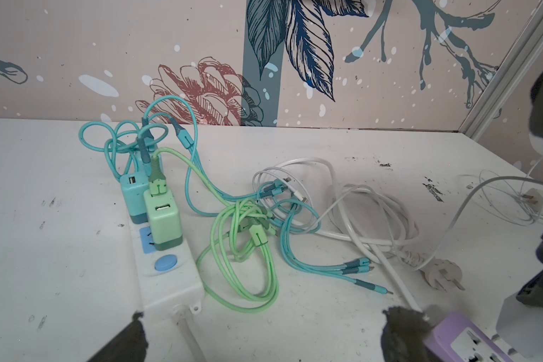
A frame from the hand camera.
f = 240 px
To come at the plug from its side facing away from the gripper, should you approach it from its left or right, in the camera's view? Right.
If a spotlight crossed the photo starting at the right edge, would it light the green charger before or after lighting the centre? After.
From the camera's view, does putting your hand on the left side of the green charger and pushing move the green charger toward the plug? Yes.
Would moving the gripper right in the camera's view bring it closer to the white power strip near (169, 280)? No.
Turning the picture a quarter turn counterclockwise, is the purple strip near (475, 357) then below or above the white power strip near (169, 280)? Above.
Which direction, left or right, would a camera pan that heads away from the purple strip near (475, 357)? Left.
